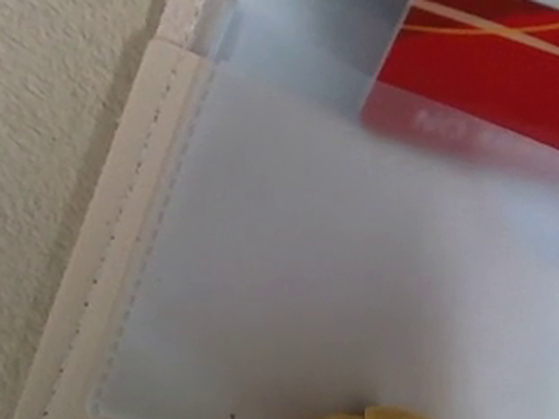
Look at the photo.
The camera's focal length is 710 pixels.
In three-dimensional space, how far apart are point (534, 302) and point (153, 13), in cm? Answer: 5.8 centimetres
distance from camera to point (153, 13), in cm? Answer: 8.0 centimetres
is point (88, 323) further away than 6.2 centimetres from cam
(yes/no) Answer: Yes
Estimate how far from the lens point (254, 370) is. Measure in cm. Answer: 9.2 centimetres
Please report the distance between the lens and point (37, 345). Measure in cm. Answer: 9.0 centimetres
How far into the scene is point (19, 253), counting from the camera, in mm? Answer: 86 millimetres
